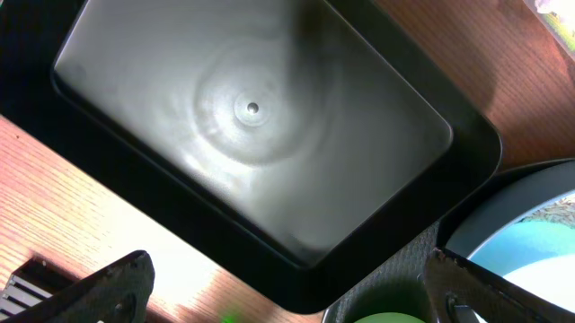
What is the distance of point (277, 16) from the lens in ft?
0.62

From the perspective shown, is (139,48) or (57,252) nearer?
(139,48)

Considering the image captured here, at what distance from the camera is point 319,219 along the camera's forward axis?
238 millimetres

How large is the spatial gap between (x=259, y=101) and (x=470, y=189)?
149 millimetres

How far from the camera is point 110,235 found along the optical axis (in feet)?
0.85

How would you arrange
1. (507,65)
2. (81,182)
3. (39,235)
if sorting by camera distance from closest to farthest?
(507,65) < (81,182) < (39,235)

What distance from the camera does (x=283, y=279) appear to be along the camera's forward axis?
9.35 inches

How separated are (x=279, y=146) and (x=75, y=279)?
0.24 m

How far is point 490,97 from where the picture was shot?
0.650ft

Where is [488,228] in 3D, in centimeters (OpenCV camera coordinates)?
(12.9, 4.3, 18.8)

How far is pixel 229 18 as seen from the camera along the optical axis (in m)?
0.19

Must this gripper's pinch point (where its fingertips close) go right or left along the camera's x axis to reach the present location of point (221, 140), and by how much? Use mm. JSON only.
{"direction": "left", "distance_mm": 50}

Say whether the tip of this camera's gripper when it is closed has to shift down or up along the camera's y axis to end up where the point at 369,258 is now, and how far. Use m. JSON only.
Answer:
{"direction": "down", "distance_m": 0.036}

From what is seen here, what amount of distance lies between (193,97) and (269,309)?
205 millimetres

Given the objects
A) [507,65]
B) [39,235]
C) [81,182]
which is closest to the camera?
[507,65]

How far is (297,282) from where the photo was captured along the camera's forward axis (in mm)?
243

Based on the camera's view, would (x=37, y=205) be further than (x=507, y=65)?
Yes

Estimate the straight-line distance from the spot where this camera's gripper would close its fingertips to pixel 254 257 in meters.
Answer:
0.15

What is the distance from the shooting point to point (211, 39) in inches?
7.71

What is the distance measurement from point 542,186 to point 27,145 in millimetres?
378

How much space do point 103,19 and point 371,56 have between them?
0.18 metres

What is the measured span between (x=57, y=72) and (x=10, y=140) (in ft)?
0.25

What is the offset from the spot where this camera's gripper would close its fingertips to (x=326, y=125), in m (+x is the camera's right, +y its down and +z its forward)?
(0.028, -0.061, 0.116)

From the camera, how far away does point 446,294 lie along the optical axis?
0.08 m

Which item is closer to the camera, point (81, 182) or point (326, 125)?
point (326, 125)

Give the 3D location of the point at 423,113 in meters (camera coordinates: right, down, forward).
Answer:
(0.094, -0.035, 0.204)

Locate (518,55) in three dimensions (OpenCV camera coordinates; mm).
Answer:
(150, -70, 188)
